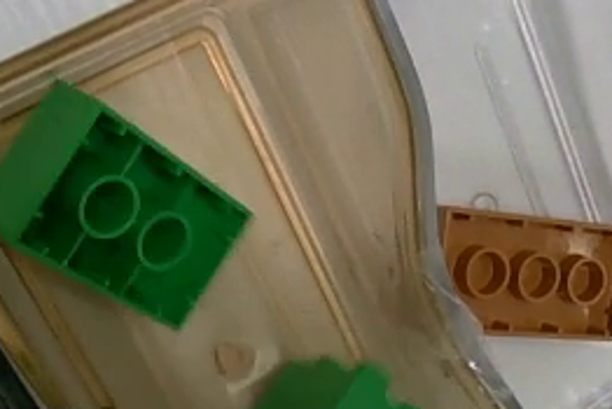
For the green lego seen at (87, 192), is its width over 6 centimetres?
No.
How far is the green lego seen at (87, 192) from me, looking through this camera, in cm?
17.1 centimetres.
